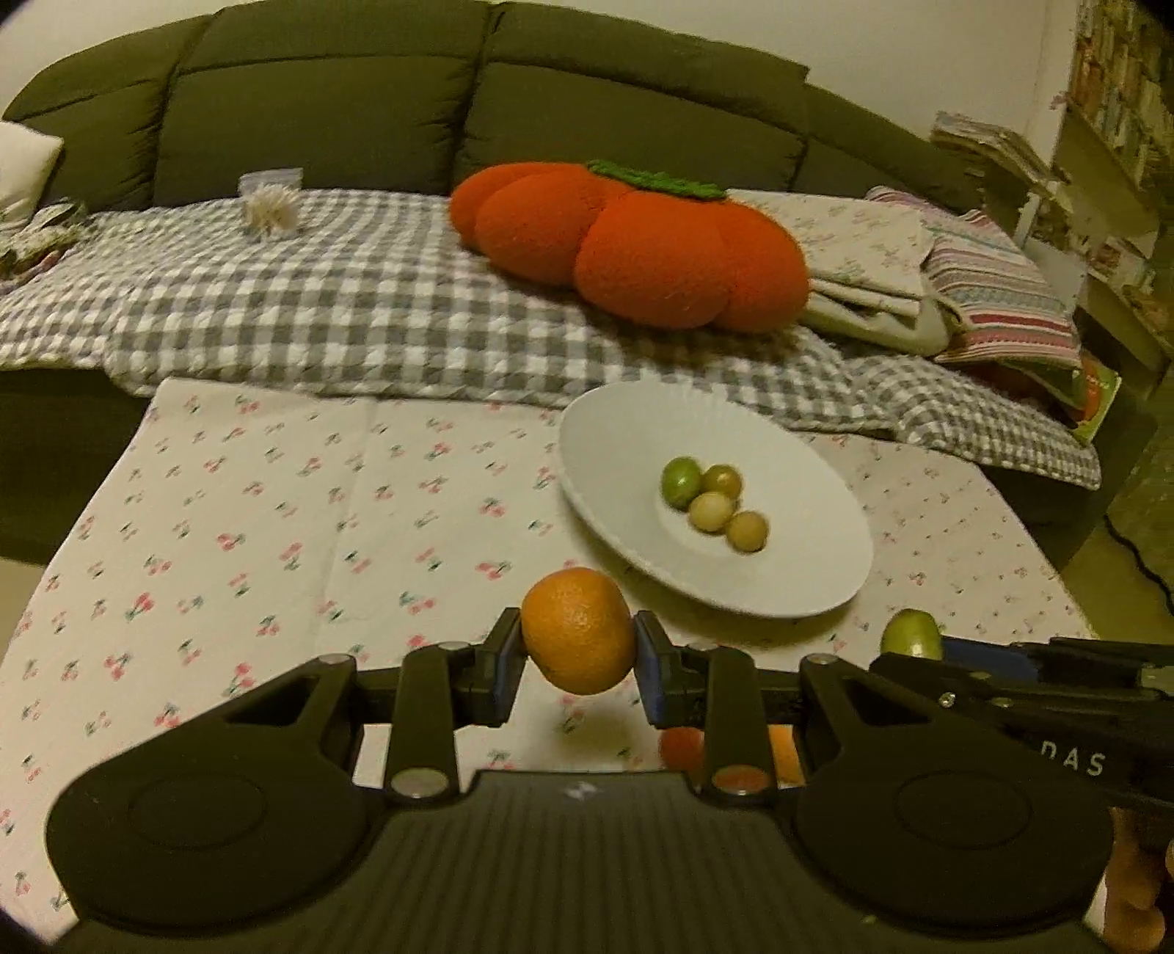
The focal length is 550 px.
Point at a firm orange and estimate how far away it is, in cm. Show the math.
Pixel: (577, 621)
Opposite edges: (558, 572), (598, 693)
Size in pixels = sqrt((598 - 558)**2 + (693 - 572)**2) = 127 px
Actual size ~ 3.4 cm
Depth = focal length * actual size / size in pixels = 550 * 3.4 / 127 = 14.7 cm
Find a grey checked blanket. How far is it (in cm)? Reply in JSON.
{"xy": [373, 303], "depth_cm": 38.5}
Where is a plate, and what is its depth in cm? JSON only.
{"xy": [621, 432], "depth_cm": 35.9}
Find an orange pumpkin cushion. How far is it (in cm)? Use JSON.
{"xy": [658, 260], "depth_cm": 38.9}
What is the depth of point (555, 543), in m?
0.308
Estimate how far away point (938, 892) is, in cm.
3.5
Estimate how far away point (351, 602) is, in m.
0.251
